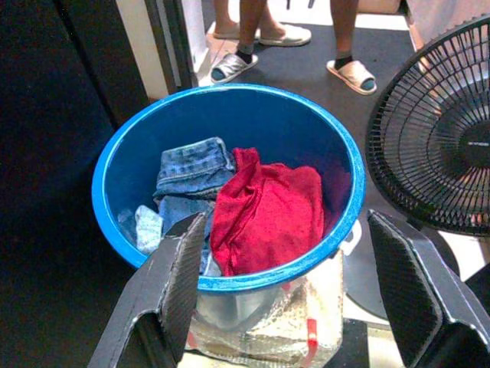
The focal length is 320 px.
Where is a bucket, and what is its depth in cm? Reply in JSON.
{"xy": [292, 132], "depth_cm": 48.3}
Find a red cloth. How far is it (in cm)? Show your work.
Pixel: (269, 215)
Edges: (214, 211), (323, 211)
Size in the image = 323 − 214 = 109 px
True size ≈ 15.6 cm
Distance = focal length × true size / size in the image = 320 × 15.6 / 109 = 45.8 cm
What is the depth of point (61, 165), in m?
0.333
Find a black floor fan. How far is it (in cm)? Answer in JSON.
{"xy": [427, 143], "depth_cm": 48.5}
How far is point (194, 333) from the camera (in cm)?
56.1
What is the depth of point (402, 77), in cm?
44.1
